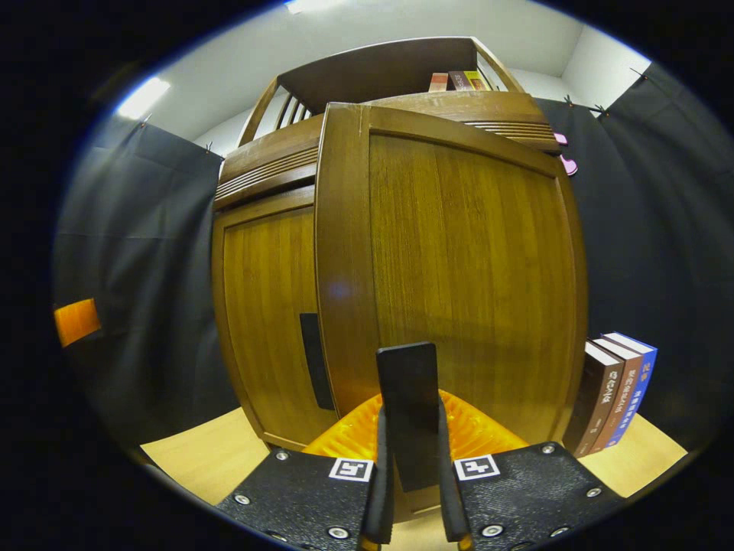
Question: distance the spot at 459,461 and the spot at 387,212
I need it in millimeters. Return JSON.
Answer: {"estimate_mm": 164}

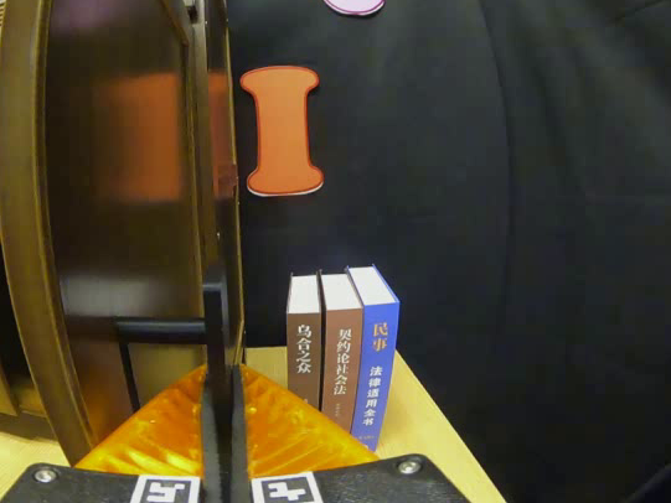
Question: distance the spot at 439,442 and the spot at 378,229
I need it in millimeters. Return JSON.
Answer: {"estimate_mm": 568}

